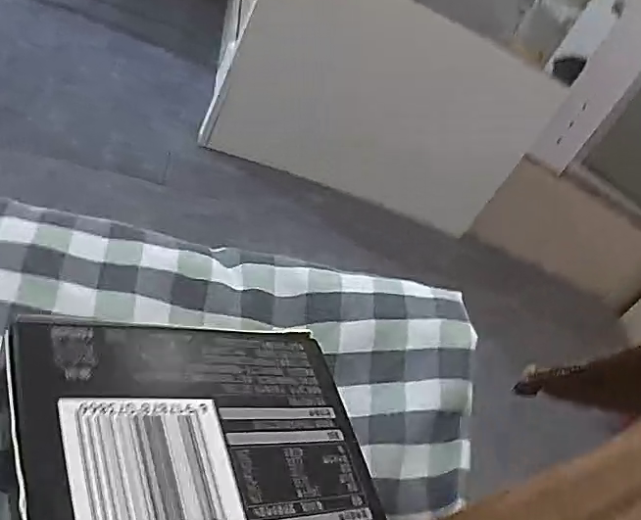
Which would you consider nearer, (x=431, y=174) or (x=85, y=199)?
(x=85, y=199)

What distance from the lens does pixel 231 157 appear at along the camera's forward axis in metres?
1.19

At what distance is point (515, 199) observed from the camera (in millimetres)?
1321

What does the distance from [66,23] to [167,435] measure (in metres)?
1.52

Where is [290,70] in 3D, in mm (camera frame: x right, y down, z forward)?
(-43, -349, 1076)

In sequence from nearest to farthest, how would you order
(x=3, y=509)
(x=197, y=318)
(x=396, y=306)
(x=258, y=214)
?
(x=3, y=509)
(x=197, y=318)
(x=396, y=306)
(x=258, y=214)

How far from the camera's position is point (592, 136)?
1227mm

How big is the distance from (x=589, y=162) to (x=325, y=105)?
0.61 m

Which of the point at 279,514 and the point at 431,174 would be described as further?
the point at 431,174

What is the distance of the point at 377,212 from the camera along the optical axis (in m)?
1.29

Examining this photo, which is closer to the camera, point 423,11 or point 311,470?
point 311,470

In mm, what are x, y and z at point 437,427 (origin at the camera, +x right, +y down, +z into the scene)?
(33, 44, 159)

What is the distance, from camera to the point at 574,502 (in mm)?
113

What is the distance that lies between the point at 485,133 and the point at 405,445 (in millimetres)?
1112

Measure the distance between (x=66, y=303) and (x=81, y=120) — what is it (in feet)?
3.47

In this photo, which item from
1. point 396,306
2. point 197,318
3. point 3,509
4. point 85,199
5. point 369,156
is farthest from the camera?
point 369,156

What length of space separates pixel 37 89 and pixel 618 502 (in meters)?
1.24

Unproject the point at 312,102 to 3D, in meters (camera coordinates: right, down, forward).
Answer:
(-0.008, -0.299, 1.119)

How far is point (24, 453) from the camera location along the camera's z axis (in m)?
0.10

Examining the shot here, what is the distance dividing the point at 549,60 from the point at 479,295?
0.51 m

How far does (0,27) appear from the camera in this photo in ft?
4.06

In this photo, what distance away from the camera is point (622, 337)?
1.49 metres

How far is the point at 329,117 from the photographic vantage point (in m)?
1.14
